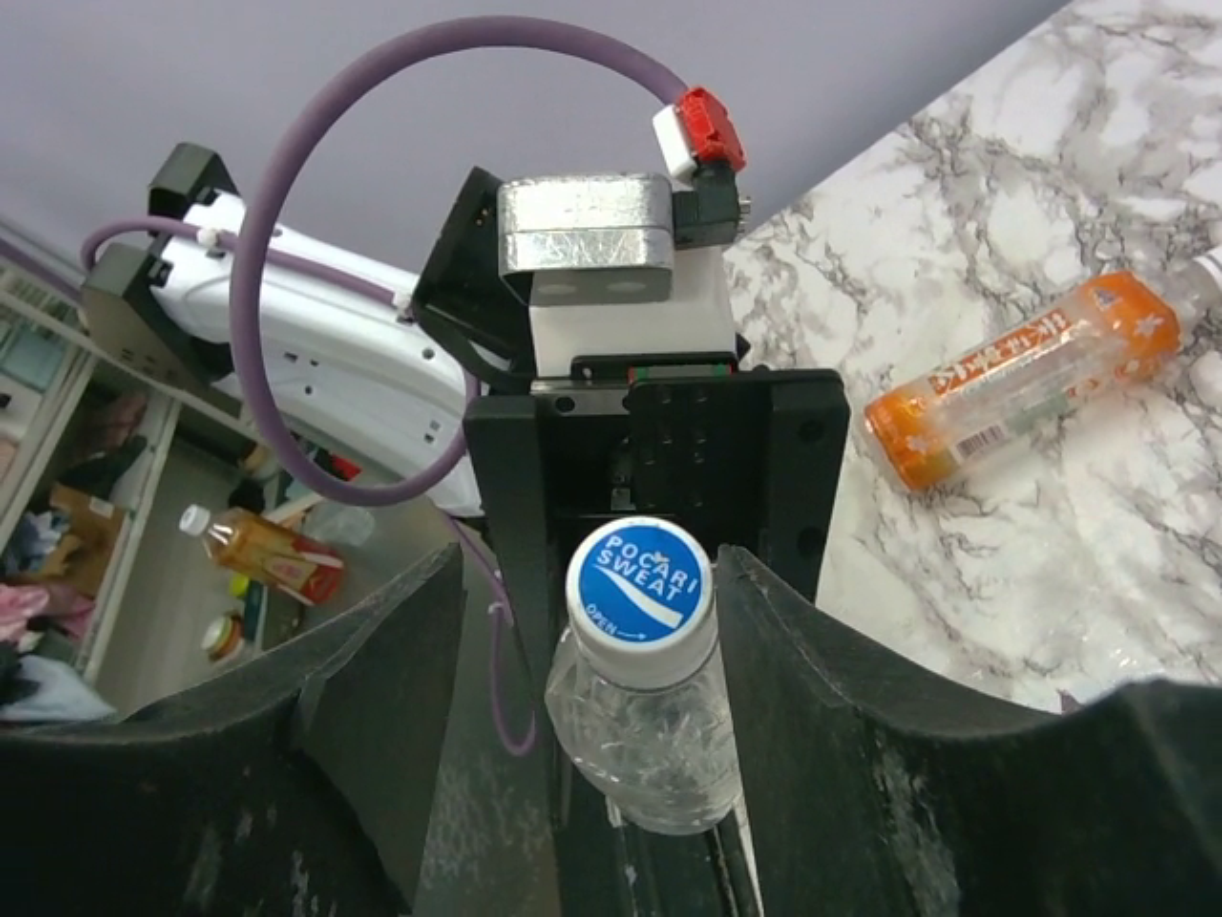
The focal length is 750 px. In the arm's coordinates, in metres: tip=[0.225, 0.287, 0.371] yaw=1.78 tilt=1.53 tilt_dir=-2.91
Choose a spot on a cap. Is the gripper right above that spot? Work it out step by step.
Cap: pixel (638, 583)
Spot straight below the gripper: (587, 562)
Gap right in the picture ≈ 0.008 m
Gap up in the picture ≈ -0.005 m
Picture right, in the arm's axes = (cos(yaw), sin(yaw)) = (cos(1.78), sin(1.78)) = (-0.208, 0.978)
Picture up, in the arm's axes = (-sin(yaw), cos(yaw)) = (-0.978, -0.208)
Move = gap right × picture right + gap up × picture up = 0.008 × (-0.208, 0.978) + (-0.005) × (-0.978, -0.208) = (0.003, 0.009) m
Goal = tip + move = (0.225, 0.287) + (0.003, 0.009) = (0.228, 0.296) m
Length of the move = √(0.003² + 0.009²) = 0.009 m
Lined up (within 0.02 m)? 0.009 < 0.02, so yes
